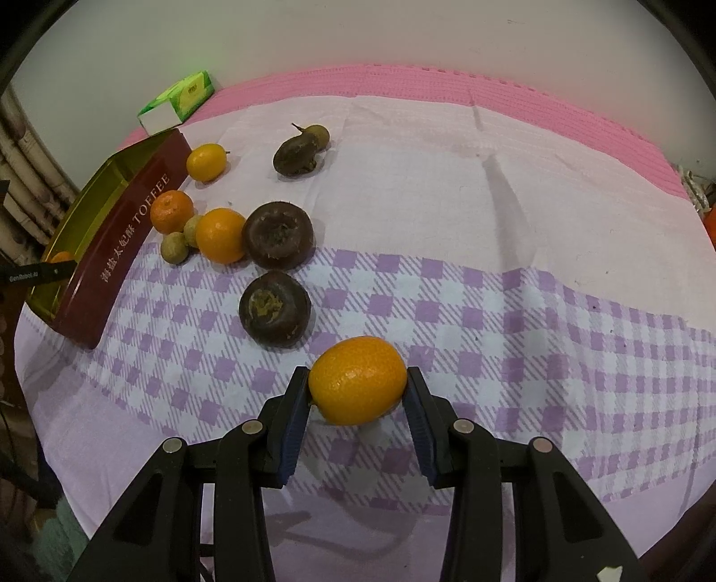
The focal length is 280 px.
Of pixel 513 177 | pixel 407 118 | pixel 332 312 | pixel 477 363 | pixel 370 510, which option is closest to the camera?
pixel 370 510

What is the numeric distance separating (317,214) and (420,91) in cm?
25.0

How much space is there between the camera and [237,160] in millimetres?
223

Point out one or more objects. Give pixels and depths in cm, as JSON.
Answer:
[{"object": "yellower citrus", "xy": [221, 235], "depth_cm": 14.3}, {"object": "orange mandarin", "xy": [172, 211], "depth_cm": 16.8}, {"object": "oval kumquat", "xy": [358, 381], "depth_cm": 9.0}]

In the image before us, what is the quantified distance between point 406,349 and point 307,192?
131 millimetres

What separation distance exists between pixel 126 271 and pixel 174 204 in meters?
0.08

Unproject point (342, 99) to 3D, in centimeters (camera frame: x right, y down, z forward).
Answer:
(-1.5, -24.5, 26.4)

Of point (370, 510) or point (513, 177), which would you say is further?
point (513, 177)

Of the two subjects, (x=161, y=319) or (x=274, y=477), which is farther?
(x=161, y=319)

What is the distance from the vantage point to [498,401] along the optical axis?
112 millimetres

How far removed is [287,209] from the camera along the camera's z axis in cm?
14.5

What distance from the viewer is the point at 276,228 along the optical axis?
0.469 feet

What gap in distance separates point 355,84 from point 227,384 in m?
0.38

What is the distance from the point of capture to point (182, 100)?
0.30m

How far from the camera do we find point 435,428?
75mm

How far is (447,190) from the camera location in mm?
175

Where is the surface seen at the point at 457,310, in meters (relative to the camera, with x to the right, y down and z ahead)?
(0.052, 0.004, 0.134)

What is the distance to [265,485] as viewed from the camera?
0.06m
